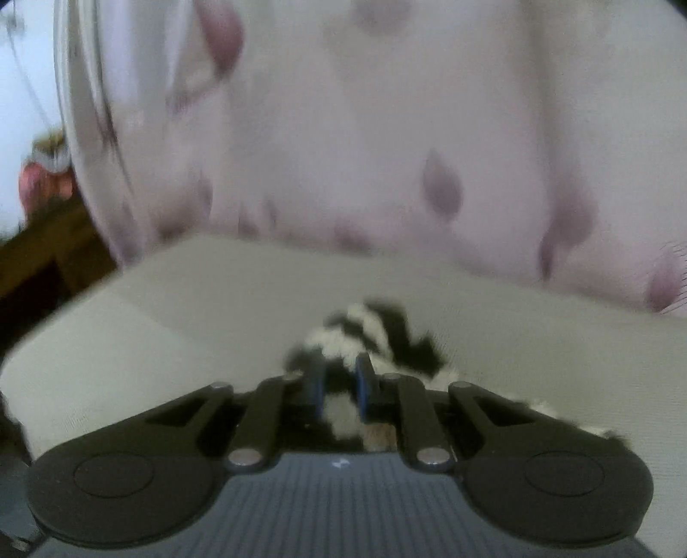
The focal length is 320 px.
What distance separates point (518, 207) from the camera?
300 millimetres

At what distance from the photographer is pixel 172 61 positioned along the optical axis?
442 millimetres

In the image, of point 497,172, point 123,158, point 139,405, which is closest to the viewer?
point 139,405

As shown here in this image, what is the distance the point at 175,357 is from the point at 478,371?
30.3 cm

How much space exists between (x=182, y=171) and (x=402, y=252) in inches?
20.03

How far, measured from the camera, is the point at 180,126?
1.740 feet

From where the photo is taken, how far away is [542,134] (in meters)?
0.241

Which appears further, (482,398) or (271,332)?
(271,332)

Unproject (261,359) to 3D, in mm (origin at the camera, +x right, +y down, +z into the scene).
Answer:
(-75, 67, 290)

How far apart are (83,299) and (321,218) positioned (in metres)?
0.558

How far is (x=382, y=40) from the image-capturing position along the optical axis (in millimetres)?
269

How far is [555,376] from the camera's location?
0.212 metres

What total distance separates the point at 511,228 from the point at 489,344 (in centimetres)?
14.4

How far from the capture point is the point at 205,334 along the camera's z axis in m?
0.341

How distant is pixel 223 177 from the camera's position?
55.5 cm

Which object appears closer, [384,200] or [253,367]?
[253,367]

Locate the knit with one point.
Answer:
(369, 335)

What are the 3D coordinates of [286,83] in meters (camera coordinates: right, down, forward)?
(-0.068, -0.256, 0.334)
